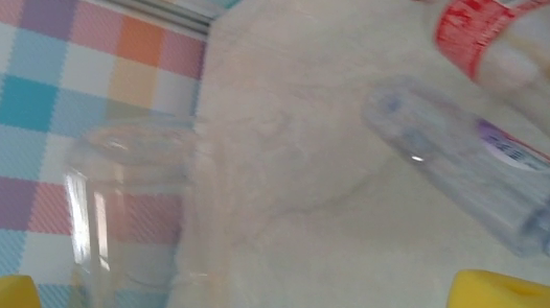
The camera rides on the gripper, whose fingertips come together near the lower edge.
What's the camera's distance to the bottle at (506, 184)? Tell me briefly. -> It's about 23.2 cm away.
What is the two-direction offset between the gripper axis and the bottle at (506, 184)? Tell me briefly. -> Go 15.2 cm right and 5.3 cm down.
